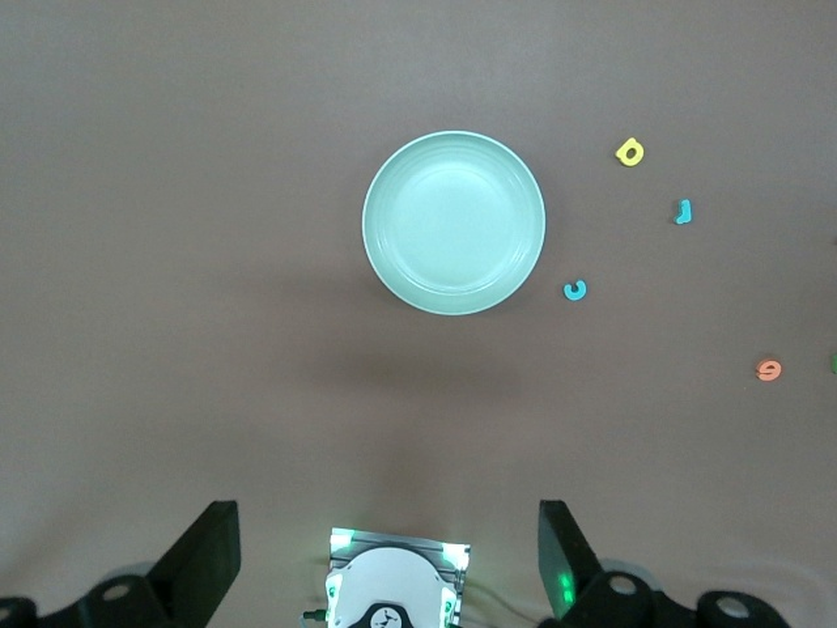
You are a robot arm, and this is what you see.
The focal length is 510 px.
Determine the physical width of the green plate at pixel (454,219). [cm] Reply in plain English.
Edge to edge, the green plate at pixel (454,219) spans 19.5 centimeters.
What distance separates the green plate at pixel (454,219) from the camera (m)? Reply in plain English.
The estimated depth of the green plate at pixel (454,219) from the camera is 0.562 meters.
